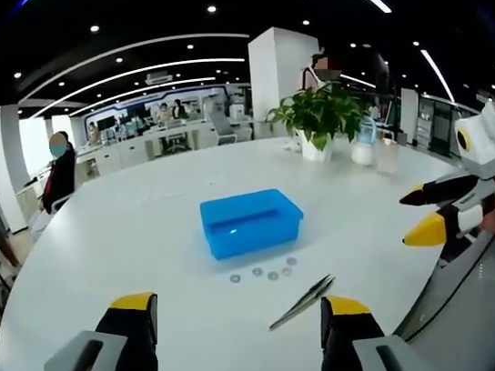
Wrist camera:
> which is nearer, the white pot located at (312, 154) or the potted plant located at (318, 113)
the potted plant
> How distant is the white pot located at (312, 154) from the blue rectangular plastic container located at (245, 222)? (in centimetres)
52.8 cm
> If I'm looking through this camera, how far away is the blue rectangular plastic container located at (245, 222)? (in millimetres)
402 mm
